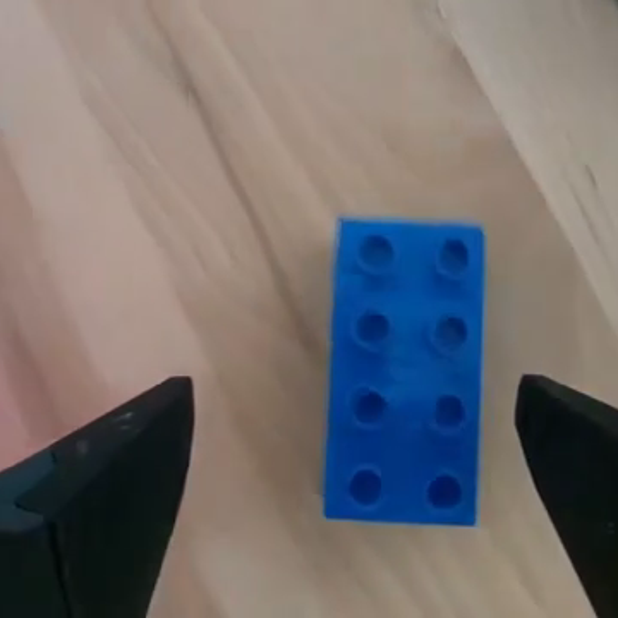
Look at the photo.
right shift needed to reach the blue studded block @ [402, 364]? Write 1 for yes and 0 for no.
1
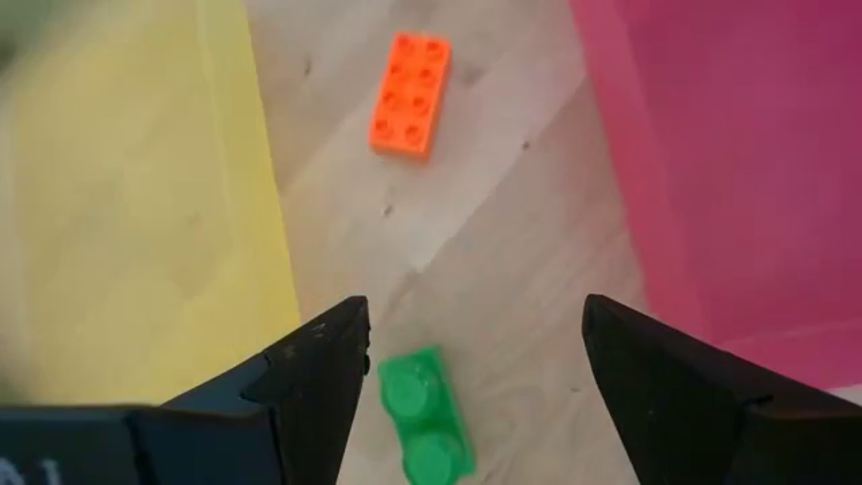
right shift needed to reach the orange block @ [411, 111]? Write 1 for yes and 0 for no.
0
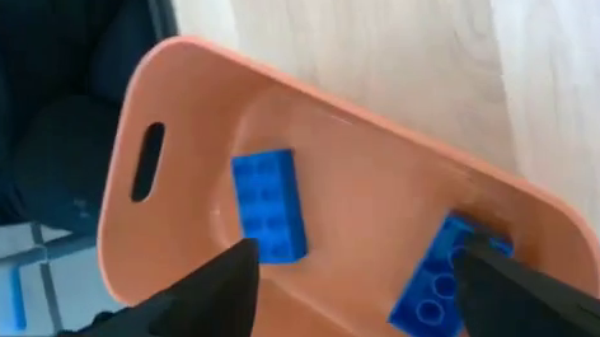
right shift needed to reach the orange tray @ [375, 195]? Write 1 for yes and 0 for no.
1
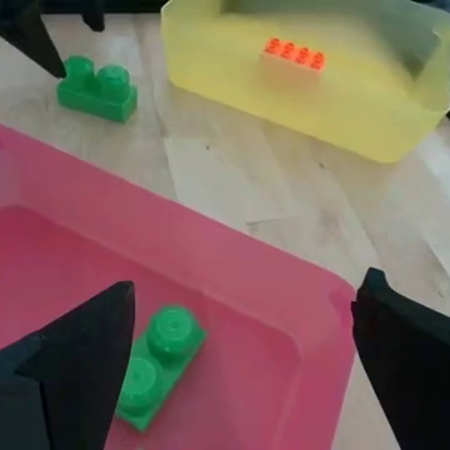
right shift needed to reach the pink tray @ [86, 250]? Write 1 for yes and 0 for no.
0
